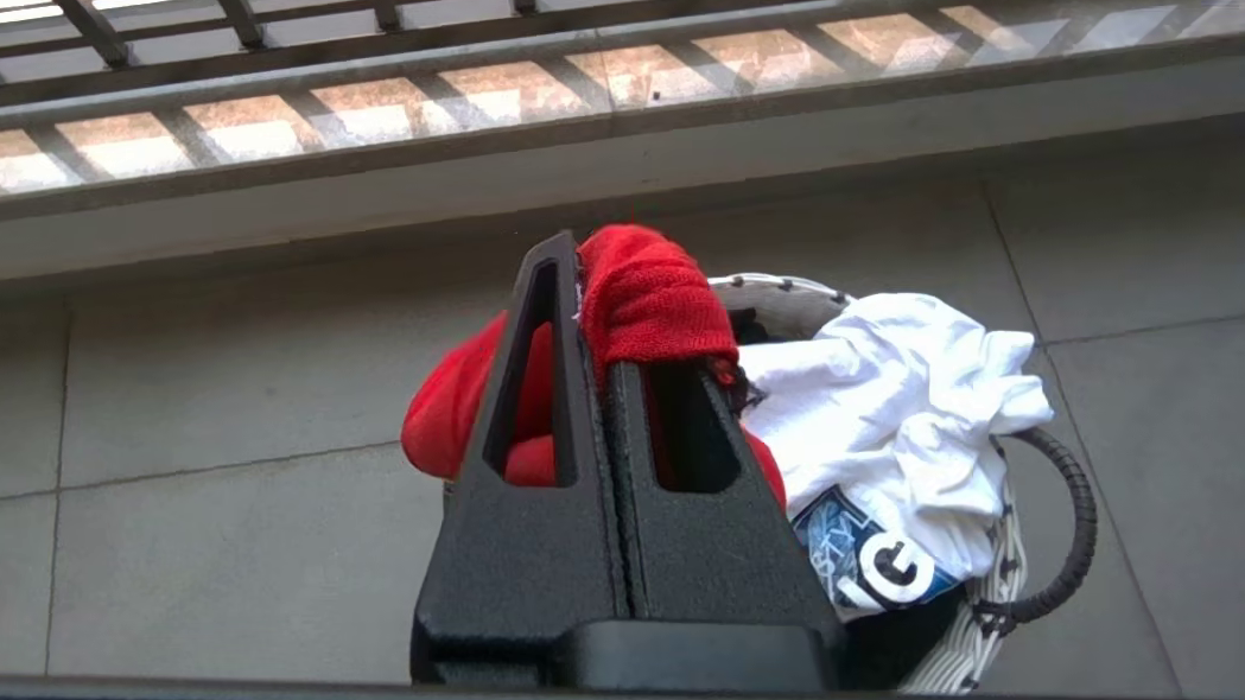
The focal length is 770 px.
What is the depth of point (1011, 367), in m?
0.542
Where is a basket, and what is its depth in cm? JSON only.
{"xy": [794, 303], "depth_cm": 60.4}
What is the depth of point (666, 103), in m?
0.737
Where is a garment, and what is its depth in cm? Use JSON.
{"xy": [894, 392], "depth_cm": 54.9}
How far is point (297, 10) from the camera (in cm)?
70.9
